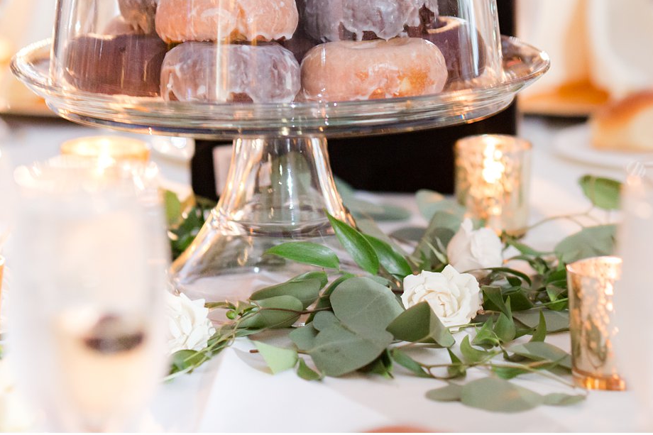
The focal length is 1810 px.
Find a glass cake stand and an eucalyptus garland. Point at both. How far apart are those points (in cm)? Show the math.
Glass cake stand: at (275, 162), depth ≈ 102.9 cm
Eucalyptus garland: at (414, 331), depth ≈ 90.7 cm
Difference across the image ≈ 10.8 cm
Depth difference = 102.9 - 90.7 = 12.2 cm
Distance = √(difference across the image² + depth difference²) = √(10.8² + 12.2²) = 16.3 cm
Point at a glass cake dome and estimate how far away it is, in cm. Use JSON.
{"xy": [277, 20], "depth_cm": 94.5}
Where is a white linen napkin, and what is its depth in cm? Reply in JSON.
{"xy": [599, 21], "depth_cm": 138.4}
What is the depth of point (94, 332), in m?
0.732
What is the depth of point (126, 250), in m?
0.730
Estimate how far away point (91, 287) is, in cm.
73.0
